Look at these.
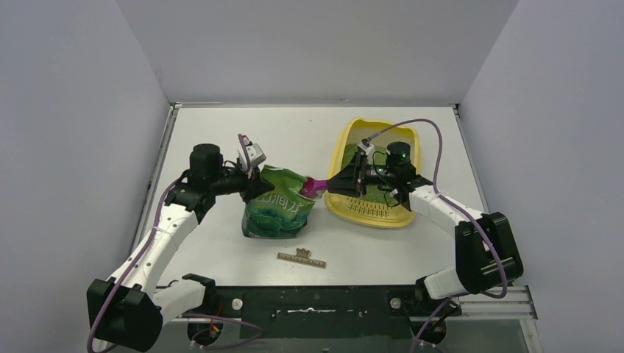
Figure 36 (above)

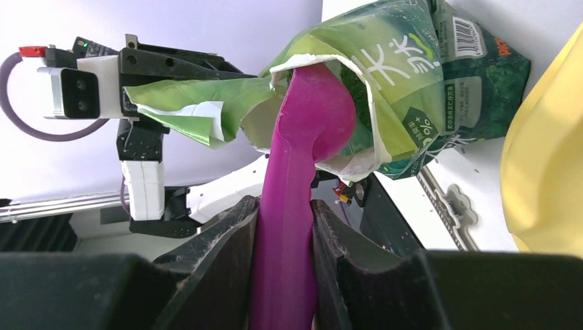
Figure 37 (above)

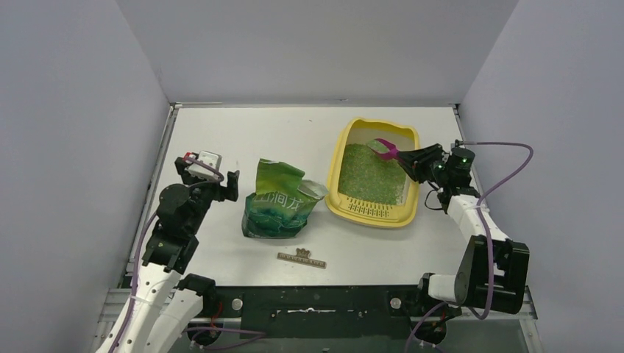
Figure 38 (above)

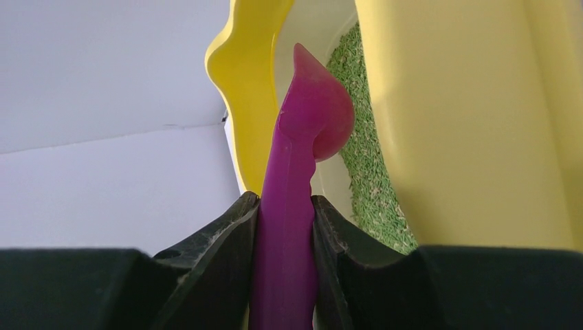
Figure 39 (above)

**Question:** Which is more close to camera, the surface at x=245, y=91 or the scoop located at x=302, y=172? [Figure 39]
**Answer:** The scoop located at x=302, y=172

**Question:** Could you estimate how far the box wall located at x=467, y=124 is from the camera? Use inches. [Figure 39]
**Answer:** 4.0 inches

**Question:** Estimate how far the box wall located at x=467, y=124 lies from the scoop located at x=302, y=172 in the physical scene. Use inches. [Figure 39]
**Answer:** 2.5 inches

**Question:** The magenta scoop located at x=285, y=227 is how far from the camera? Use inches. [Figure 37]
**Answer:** 4.2 inches

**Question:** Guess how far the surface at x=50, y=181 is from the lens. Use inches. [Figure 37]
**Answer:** 32.3 inches

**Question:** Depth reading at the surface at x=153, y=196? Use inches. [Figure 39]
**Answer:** 35.6 inches

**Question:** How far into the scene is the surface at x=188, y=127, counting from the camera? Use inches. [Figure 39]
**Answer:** 39.7 inches

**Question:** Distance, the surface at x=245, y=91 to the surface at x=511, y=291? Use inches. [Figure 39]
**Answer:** 12.0 inches

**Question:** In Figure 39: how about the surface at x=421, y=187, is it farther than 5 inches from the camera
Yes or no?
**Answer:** No

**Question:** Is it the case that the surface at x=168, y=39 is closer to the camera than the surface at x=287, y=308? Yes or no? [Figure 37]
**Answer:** No

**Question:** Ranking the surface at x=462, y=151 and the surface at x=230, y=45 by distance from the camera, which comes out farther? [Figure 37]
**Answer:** The surface at x=230, y=45

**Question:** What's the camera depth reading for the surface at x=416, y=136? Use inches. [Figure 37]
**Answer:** 7.2 inches

